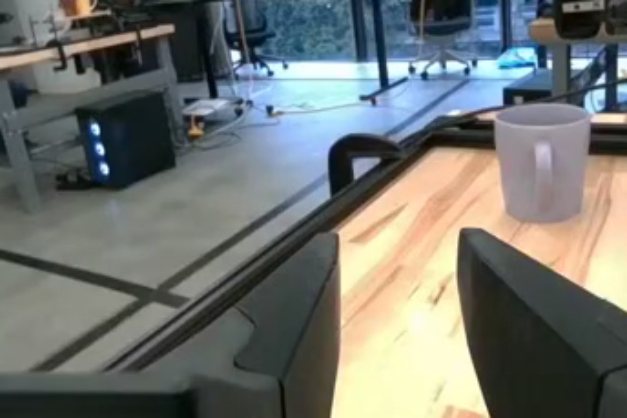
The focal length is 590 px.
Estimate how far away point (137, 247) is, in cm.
265.6
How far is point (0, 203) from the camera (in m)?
3.488
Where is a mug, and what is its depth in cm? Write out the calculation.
Position in the image: (540, 130)
Opposite edges: (500, 163), (585, 163)
Size in pixels = 585 − 500 = 85 px
Real size ≈ 8.0 cm
Distance = focal length × real size / size in pixels = 590 × 8.0 / 85 = 55.5 cm
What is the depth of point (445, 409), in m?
0.352
